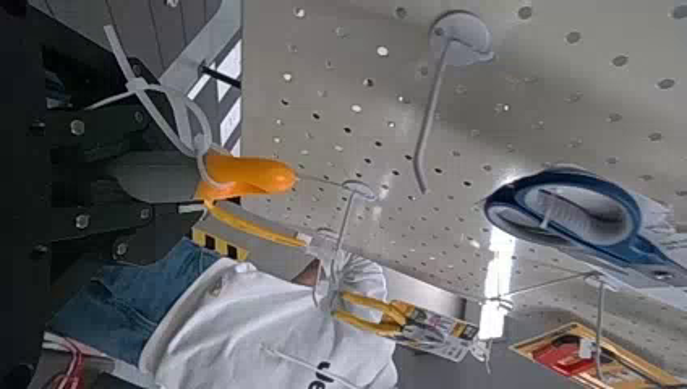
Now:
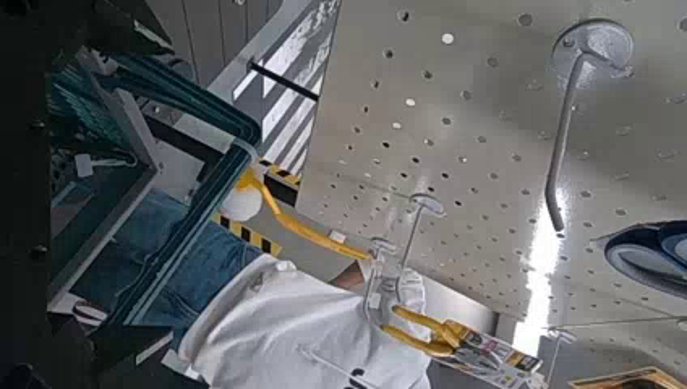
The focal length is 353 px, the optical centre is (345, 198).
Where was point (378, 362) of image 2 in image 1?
[343, 353]
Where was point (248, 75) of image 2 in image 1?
[201, 79]
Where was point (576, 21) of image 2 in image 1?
[441, 13]
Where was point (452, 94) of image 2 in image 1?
[356, 83]
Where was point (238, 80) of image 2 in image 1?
[191, 84]
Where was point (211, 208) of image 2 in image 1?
moved
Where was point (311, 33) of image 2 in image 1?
hidden
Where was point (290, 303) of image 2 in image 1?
[252, 304]
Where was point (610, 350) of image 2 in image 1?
[541, 313]
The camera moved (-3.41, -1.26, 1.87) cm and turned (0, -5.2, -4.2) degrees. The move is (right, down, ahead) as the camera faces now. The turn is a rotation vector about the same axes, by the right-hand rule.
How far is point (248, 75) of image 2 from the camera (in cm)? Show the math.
Match in image 1: (201, 79)
Lens distortion: small
With the camera's turn undone = (201, 79) rotated by (0, 5.2, 4.2) degrees = (246, 74)
Parallax in x = 246 - 248 = -2 px, too small to triangulate
Estimated depth ≈ 245.8 cm
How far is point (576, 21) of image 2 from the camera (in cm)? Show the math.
Match in image 1: (441, 13)
Lens distortion: small
With the camera's turn undone = (441, 13) rotated by (0, 5.2, 4.2) degrees = (490, 16)
Parallax in x = 490 - 576 = -86 px
Pixels from centre = 490 - 345 = 145 px
Depth = (focal length × move right - pixels from centre × move ahead) / parallax = (353 × (-3.41) - 145 × 1.87) / (-86) = (-1203.73 - 271.15) / (-86) = -1474.88 / (-86) = 17.1 cm
